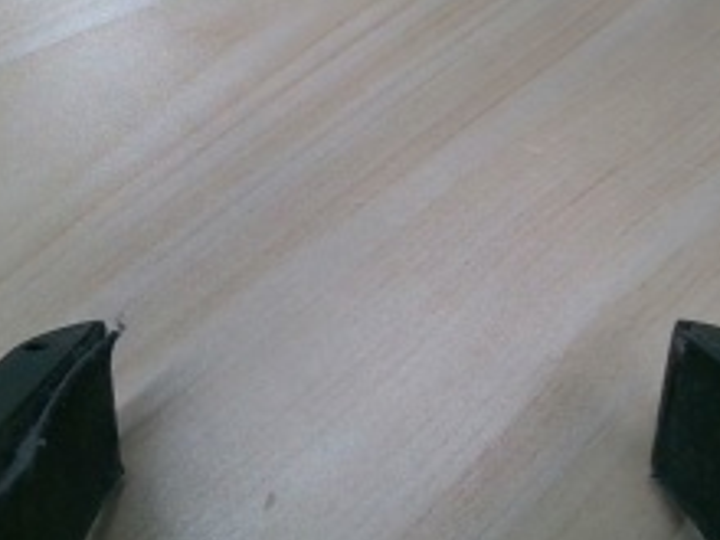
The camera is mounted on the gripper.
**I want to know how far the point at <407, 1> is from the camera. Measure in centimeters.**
About 16.0 centimeters

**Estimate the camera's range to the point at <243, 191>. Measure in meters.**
About 0.129 meters

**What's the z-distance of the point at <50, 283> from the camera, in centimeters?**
About 11.7 centimeters

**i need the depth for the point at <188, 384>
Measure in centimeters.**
About 10.9 centimeters

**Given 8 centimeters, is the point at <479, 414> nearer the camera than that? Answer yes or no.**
No

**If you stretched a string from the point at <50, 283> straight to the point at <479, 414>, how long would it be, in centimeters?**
About 7.4 centimeters

